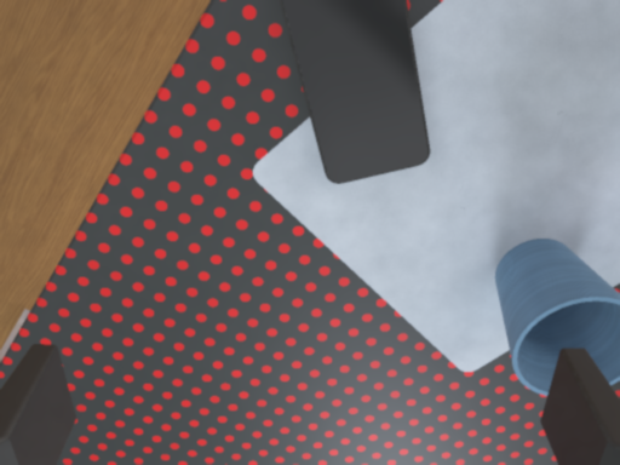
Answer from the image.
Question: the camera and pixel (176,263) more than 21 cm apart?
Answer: Yes.

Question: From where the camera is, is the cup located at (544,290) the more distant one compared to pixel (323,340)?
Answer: No.

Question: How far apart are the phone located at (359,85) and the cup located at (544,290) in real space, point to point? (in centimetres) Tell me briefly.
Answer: Around 17.1 cm, point to point.

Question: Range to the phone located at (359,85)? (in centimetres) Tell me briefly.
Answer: About 36.8 cm from the camera.

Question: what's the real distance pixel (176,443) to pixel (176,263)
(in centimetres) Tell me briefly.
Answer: I'd say 19.6 cm.

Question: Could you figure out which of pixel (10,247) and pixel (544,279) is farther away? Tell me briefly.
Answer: That would be pixel (10,247).

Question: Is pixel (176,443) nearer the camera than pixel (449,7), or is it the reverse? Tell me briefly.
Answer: Pixel (449,7), it seems.

